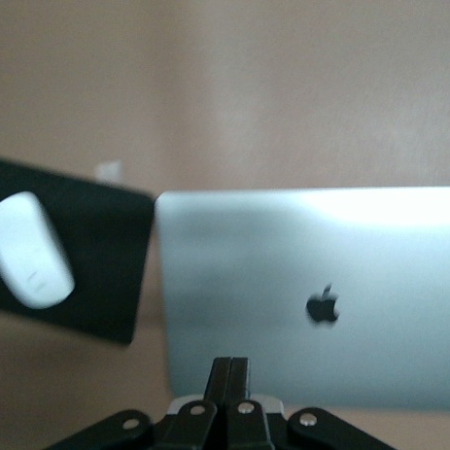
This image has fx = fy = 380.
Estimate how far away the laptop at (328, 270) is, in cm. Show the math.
True size ≈ 21.1 cm
Endpoints: (328, 189), (328, 405)
Size in pixels = 405 - 189 = 216 px
Depth = focal length × true size / size in pixels = 380 × 21.1 / 216 = 37.1 cm
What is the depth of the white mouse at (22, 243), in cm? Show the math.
True size ≈ 11.2 cm
Endpoints: (1, 201), (53, 305)
Size in pixels = √((53 - 1)² + (305 - 201)²) = 116 px
Depth = focal length × true size / size in pixels = 380 × 11.2 / 116 = 36.7 cm
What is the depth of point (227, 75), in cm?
33.4
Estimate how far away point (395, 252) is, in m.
0.339
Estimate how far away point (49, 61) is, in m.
0.350
